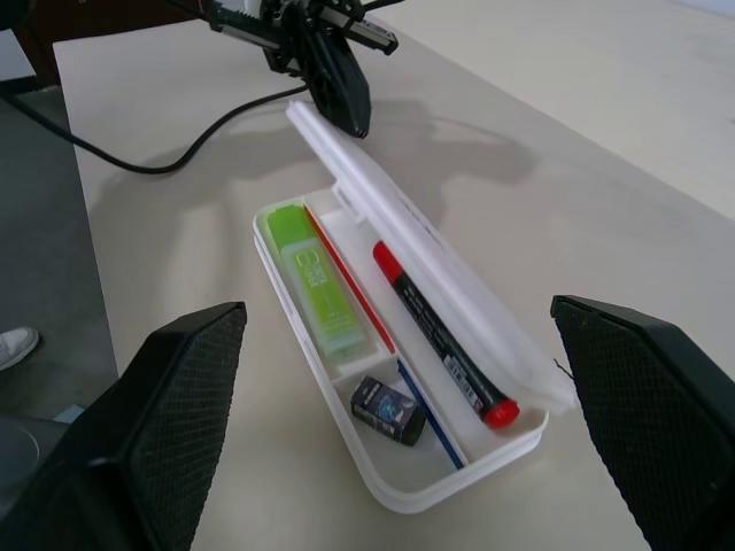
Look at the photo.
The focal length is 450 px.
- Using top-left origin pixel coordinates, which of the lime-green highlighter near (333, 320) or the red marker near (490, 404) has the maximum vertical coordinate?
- the red marker
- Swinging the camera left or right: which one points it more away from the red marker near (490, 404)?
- left
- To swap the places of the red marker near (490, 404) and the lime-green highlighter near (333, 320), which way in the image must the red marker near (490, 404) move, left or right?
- left
